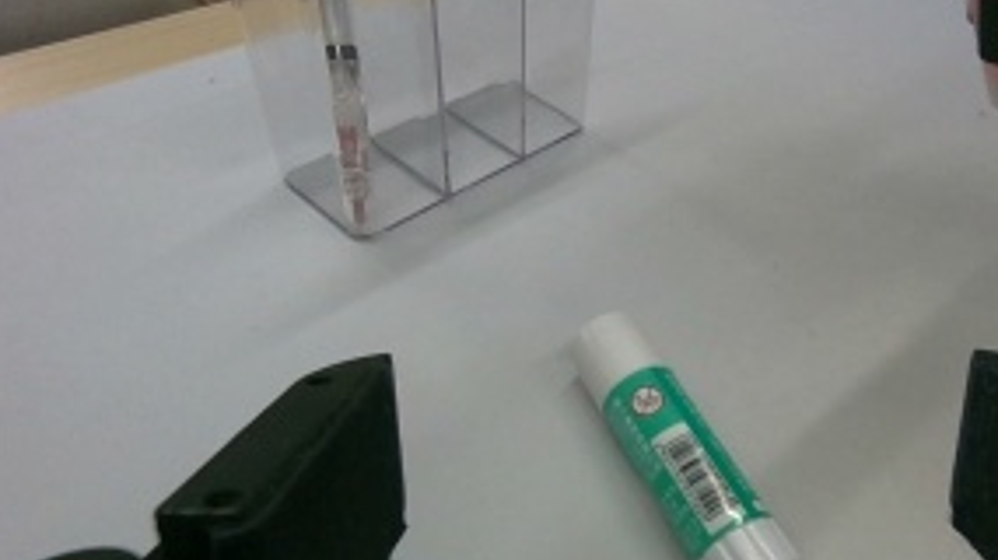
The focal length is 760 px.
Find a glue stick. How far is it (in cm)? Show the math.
Pixel: (740, 551)
Edge pixels: (649, 481), (713, 439)
Size in the image = √((713 - 649)² + (481 - 439)²) = 77 px
Physical size ≈ 2.1 cm
Distance from the camera = focal length · physical size / size in the image = 760 · 2.1 / 77 = 20.7 cm
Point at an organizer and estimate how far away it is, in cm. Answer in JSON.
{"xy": [414, 22], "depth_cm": 25.1}
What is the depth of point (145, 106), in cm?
34.0
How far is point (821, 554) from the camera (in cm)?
21.8
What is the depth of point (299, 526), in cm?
7.0
